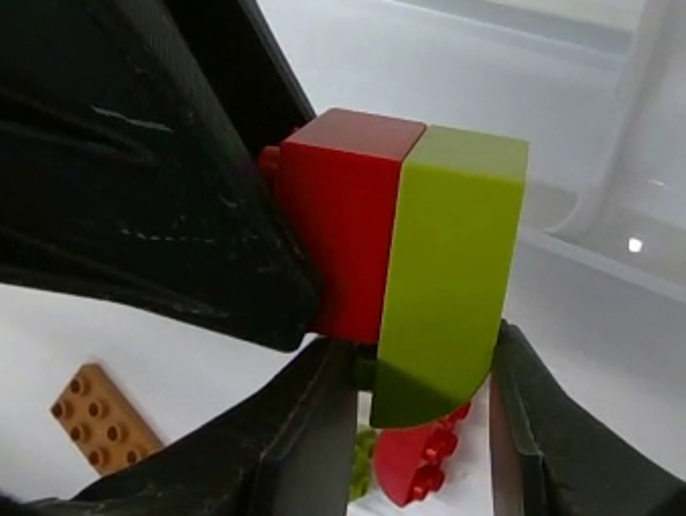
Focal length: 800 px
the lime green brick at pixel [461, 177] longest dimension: 50 millimeters
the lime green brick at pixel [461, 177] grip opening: 19 millimeters
